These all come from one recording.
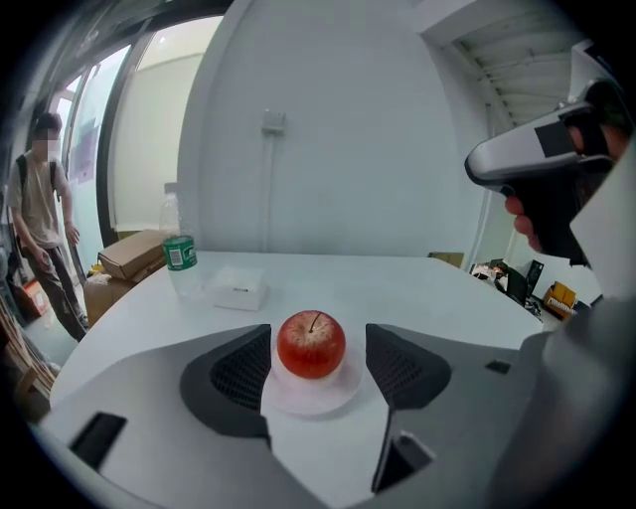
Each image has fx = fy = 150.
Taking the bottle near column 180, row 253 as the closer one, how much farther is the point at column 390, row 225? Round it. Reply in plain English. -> The point at column 390, row 225 sits 51 cm further back.
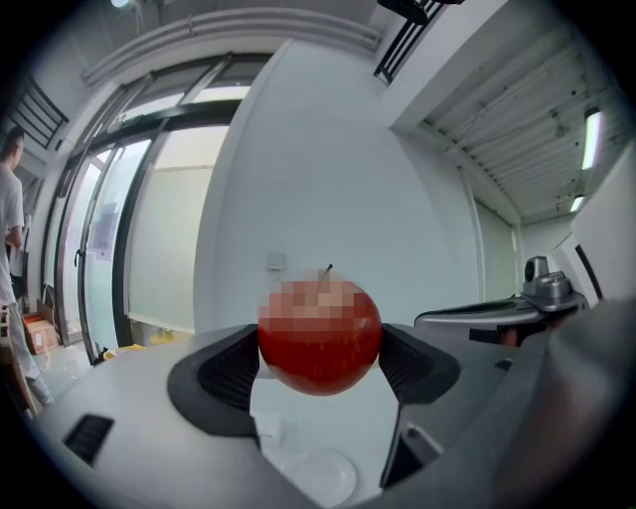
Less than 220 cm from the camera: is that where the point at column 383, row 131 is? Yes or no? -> Yes.
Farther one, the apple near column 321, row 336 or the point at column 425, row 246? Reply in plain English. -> The point at column 425, row 246, by depth.
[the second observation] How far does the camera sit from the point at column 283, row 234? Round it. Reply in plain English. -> That's 67 cm.
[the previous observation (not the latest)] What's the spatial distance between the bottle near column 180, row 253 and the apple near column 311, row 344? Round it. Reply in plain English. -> Looks like 28 cm.
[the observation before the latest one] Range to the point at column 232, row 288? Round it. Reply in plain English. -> Looks like 24 cm.
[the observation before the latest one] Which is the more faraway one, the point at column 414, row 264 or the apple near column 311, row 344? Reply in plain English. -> The point at column 414, row 264 is further.
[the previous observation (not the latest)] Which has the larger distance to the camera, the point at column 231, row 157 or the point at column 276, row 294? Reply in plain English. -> The point at column 231, row 157 is deeper.
